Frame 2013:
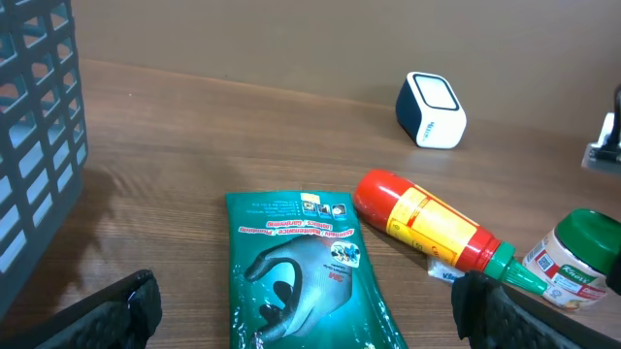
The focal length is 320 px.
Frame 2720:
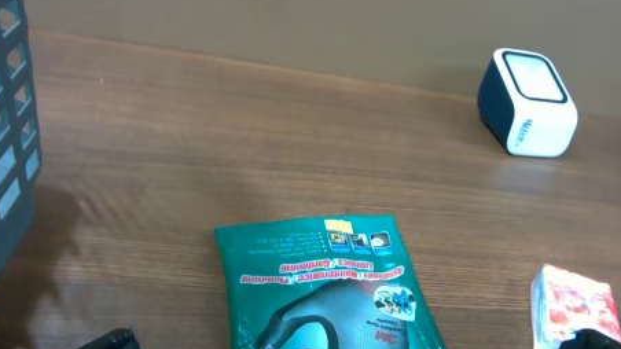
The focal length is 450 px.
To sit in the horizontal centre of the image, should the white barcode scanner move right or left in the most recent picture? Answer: Left
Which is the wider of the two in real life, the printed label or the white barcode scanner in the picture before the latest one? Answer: The white barcode scanner
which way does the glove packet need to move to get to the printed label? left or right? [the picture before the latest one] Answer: Right
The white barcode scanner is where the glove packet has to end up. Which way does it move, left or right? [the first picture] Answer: Right
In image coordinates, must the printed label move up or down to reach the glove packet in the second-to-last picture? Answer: Down
